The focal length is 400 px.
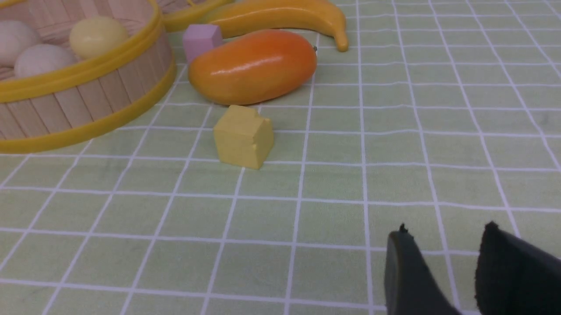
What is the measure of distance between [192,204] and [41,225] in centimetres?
11.0

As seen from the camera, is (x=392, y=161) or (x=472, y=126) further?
(x=472, y=126)

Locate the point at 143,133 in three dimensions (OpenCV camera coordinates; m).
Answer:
(-0.133, -0.029, 0.365)

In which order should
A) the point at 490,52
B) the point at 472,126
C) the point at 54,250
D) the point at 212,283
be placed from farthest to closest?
the point at 490,52
the point at 472,126
the point at 54,250
the point at 212,283

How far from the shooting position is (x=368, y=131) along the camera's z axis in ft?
1.136

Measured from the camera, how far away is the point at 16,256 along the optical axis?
10.75 inches

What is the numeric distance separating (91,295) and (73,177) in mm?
119

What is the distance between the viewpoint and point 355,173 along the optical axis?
12.23 inches

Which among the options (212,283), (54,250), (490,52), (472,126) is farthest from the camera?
(490,52)

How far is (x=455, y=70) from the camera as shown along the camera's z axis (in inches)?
16.00

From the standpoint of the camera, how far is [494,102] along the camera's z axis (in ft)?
1.192

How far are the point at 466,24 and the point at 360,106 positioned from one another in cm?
21.0

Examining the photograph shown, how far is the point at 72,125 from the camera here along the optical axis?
0.351 meters

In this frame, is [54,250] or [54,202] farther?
[54,202]

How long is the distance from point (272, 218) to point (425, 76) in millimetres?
229

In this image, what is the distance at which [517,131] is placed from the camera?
333mm

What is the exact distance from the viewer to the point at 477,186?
29.3 cm

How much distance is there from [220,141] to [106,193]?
9.7 cm

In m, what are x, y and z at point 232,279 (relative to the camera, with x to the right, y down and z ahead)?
(-0.035, 0.072, 0.250)

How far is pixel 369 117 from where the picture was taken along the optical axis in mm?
361

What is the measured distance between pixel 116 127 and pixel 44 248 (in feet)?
0.439

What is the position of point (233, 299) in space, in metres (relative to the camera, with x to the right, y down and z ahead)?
(-0.033, 0.082, 0.241)

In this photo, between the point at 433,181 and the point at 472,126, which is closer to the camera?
the point at 433,181
